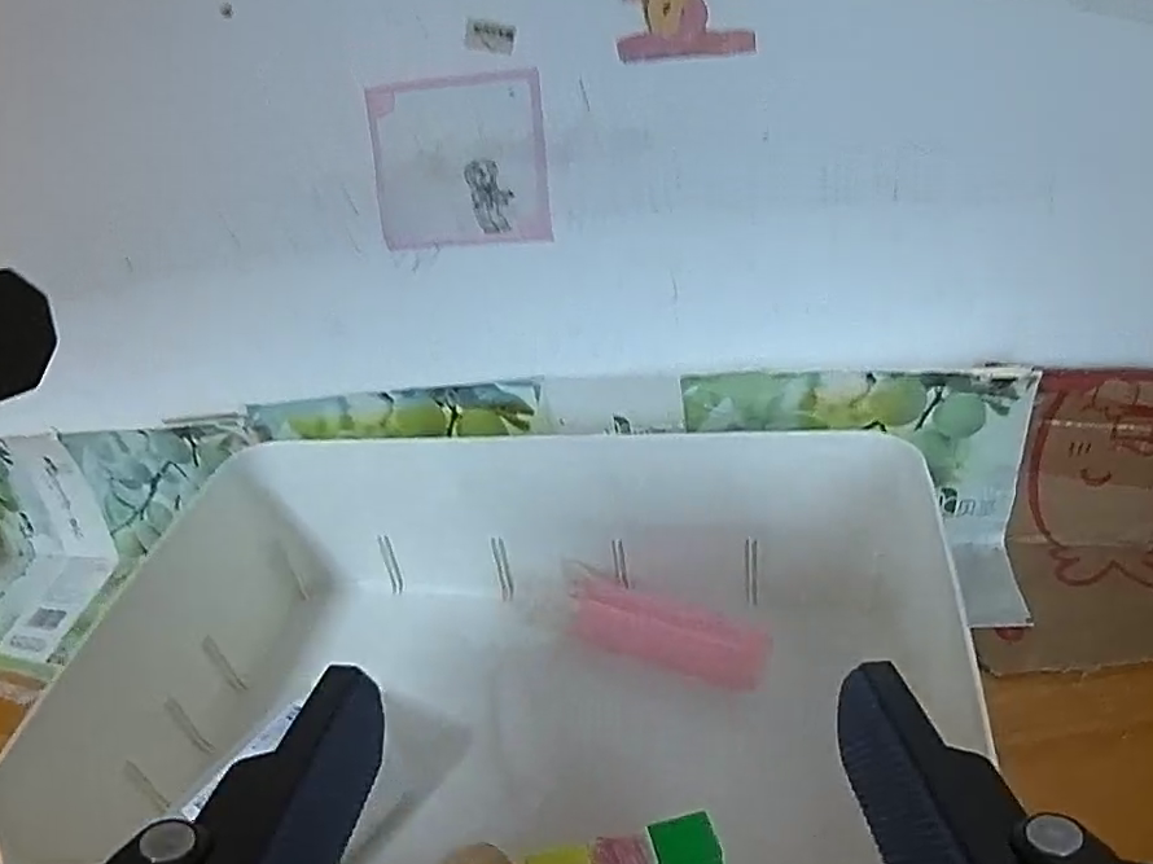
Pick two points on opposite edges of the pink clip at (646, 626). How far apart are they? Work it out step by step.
True size ≈ 8.6 cm
Opposite edges: (573, 603), (764, 665)
Apparent size = √((764 - 573)² + (665 - 603)²) = 201 px
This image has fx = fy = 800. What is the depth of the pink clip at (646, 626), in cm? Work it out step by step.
Distance = focal length × true size / apparent size = 800 × 8.6 / 201 = 34.2 cm
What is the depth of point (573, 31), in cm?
26.6
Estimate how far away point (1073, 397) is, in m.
0.32
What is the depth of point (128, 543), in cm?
44.0
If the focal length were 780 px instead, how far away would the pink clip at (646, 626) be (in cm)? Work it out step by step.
Distance = focal length × true size / apparent size = 780 × 8.6 / 201 = 33.4 cm
